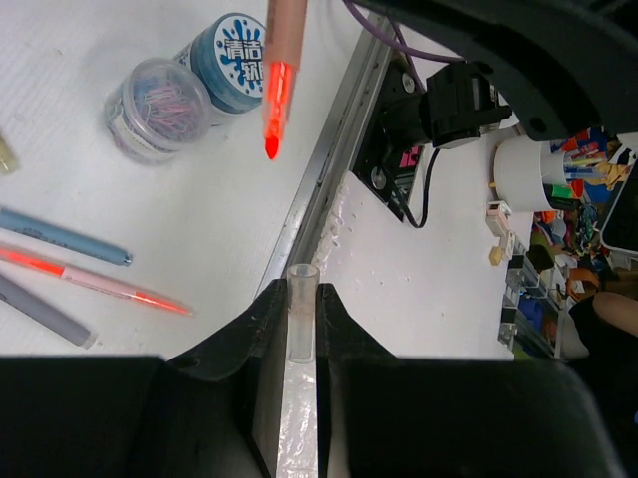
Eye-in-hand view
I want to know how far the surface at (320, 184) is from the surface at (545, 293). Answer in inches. 28.4 in.
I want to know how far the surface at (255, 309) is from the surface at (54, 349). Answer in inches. 8.2 in.
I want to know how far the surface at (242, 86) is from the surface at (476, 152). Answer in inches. 21.5 in.
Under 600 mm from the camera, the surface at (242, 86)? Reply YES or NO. YES.
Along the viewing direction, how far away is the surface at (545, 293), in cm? 88.8 cm.
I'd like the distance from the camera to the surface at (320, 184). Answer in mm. 425 mm.
